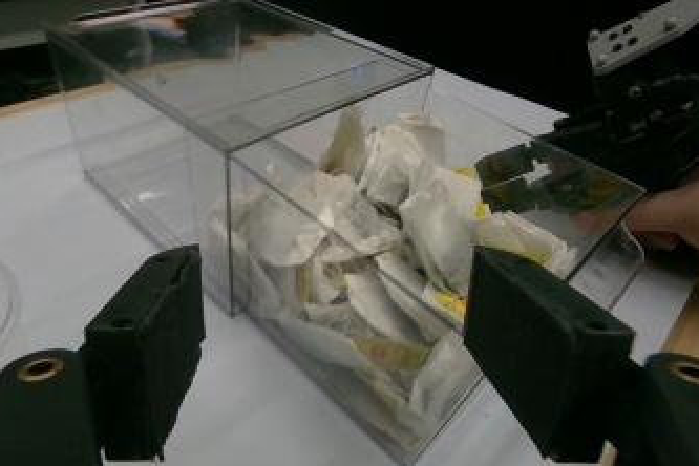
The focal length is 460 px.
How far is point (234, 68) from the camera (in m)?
0.39
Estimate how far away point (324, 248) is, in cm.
22.2
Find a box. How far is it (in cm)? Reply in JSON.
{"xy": [278, 143], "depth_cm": 21.5}
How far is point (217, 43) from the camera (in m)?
0.37
